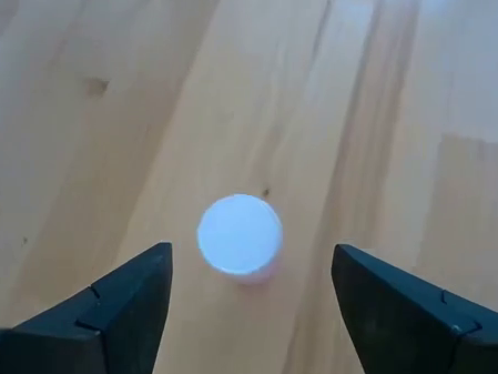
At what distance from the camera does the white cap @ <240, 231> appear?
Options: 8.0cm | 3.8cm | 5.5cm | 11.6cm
11.6cm
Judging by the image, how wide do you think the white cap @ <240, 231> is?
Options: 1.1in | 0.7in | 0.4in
1.1in
